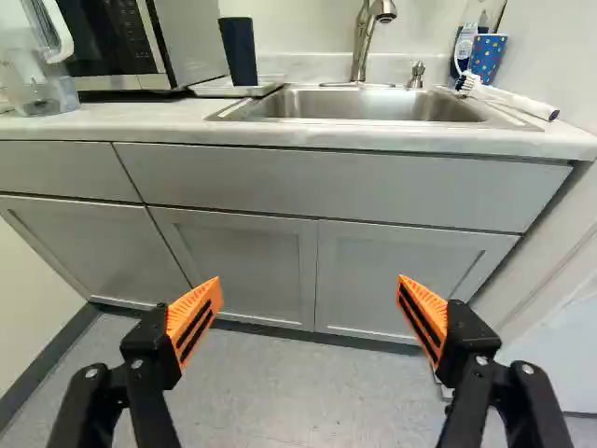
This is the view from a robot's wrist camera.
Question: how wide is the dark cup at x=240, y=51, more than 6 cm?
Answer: yes

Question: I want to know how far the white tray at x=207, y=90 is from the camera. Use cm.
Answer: about 61.9 cm

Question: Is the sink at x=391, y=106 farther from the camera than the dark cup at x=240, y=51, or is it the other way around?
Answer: the sink

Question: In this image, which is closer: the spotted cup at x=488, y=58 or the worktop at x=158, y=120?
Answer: the worktop

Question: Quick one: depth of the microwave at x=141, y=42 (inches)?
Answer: about 20.0 in

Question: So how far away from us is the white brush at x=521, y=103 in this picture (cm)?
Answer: about 47.4 cm

